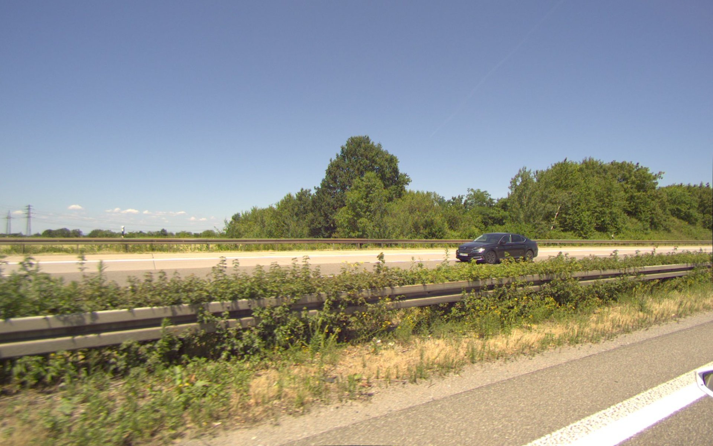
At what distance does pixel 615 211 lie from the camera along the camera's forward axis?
52.9 meters

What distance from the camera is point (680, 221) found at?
209ft

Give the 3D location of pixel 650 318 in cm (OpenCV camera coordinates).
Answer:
(502, 153, 631)

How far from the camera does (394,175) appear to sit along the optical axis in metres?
61.2

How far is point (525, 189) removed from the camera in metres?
48.8

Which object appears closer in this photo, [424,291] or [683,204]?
[424,291]

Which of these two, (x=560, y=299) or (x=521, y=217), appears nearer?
(x=560, y=299)

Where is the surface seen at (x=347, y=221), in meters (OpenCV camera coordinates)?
(-1.41, -0.52, 44.89)

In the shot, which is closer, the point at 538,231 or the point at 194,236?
the point at 194,236

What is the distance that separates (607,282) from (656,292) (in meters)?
1.51

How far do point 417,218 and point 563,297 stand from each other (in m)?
35.1

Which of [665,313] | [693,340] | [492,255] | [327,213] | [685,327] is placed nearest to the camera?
[693,340]

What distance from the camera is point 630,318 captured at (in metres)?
6.11

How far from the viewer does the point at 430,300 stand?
203 inches

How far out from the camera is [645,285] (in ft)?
29.4

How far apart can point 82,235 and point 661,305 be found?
21.9 metres

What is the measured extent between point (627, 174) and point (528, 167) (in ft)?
88.9

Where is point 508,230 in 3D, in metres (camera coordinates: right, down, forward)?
(16.55, 0.51, 40.43)

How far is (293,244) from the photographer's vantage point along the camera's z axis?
2558cm

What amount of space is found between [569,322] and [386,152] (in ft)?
196

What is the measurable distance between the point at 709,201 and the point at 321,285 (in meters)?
91.5

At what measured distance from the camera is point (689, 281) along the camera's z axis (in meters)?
9.43

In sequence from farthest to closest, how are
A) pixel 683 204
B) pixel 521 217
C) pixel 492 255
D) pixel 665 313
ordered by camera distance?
pixel 683 204
pixel 521 217
pixel 492 255
pixel 665 313
